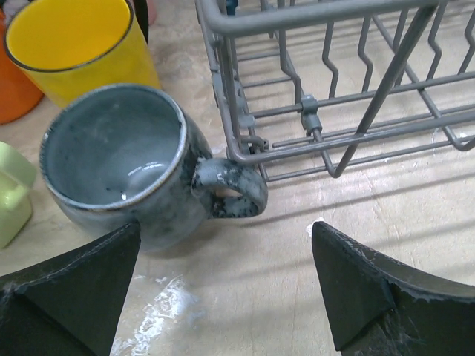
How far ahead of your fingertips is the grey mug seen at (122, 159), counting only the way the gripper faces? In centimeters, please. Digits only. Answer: 7.4
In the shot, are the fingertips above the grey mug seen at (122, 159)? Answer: no
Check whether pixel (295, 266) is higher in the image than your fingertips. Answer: no
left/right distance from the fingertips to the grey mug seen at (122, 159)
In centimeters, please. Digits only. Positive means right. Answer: -7.9
